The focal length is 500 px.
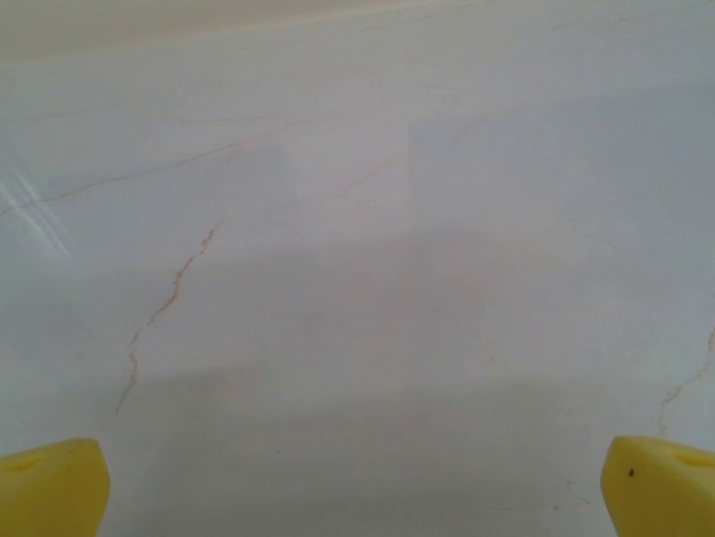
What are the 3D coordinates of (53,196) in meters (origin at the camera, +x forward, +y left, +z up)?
(0.269, 0.169, 0.040)

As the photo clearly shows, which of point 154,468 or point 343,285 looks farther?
point 343,285

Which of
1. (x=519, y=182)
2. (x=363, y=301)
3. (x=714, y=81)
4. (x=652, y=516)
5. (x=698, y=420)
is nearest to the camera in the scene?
(x=652, y=516)

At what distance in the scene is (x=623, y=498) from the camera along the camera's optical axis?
88mm

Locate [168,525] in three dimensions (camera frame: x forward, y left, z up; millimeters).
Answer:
(148, 58, -78)

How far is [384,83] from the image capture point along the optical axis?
0.310 m

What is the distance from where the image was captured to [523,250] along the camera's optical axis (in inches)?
8.14

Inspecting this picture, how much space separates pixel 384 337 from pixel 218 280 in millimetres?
79

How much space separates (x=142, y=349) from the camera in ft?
0.632

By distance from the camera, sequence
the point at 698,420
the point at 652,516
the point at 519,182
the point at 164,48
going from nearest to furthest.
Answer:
1. the point at 652,516
2. the point at 698,420
3. the point at 519,182
4. the point at 164,48

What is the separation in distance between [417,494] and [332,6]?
14.91 inches

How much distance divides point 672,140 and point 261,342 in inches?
8.58

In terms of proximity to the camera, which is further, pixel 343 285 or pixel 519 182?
pixel 519 182

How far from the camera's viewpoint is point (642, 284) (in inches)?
7.43

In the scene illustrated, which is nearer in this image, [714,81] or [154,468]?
[154,468]

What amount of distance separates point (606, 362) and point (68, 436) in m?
0.189

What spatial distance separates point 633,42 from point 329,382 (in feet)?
0.953

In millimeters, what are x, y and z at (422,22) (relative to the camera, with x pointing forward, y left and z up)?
(364, -47, 180)

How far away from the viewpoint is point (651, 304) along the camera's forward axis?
183 mm

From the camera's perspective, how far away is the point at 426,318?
0.189 meters

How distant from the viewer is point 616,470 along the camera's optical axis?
90 mm

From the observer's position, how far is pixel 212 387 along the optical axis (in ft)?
0.585

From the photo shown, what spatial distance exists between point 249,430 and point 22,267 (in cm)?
15.2
